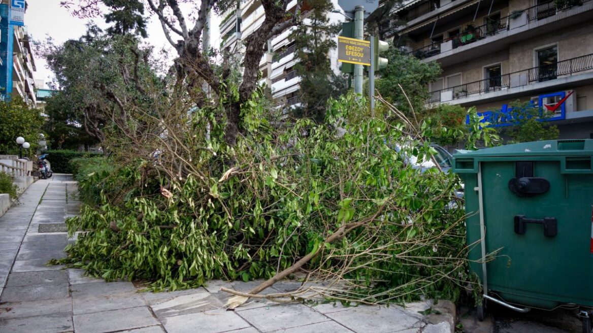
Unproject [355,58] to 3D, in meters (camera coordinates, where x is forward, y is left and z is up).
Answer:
(7.82, -1.04, 1.90)

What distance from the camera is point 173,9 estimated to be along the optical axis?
11406 mm

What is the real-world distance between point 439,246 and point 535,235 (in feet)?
3.56

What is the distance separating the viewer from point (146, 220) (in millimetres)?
5051

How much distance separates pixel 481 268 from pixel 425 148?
1419 millimetres

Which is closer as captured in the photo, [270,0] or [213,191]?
[213,191]

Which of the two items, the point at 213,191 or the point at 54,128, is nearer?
the point at 213,191

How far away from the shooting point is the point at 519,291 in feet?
12.8

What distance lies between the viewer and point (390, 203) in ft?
15.3

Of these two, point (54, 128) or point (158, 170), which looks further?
point (54, 128)

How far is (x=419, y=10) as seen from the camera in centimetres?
3119

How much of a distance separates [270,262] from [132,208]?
180 centimetres

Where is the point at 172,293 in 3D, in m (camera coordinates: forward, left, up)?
(4.70, 1.30, -1.34)

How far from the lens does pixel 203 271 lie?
16.8 feet

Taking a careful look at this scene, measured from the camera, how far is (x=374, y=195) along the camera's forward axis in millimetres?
5121

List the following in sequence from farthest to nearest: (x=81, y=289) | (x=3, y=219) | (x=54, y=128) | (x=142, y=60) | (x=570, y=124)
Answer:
1. (x=54, y=128)
2. (x=570, y=124)
3. (x=142, y=60)
4. (x=3, y=219)
5. (x=81, y=289)

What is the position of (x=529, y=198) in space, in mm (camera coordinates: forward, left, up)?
(3812, -1998, -276)

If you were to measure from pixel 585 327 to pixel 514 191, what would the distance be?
1207 millimetres

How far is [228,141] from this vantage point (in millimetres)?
5961

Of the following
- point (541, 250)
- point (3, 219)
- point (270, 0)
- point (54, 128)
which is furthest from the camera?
point (54, 128)

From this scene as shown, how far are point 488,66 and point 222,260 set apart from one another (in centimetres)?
2577

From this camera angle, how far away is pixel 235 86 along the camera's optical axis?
580 centimetres

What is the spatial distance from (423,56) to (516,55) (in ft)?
20.3
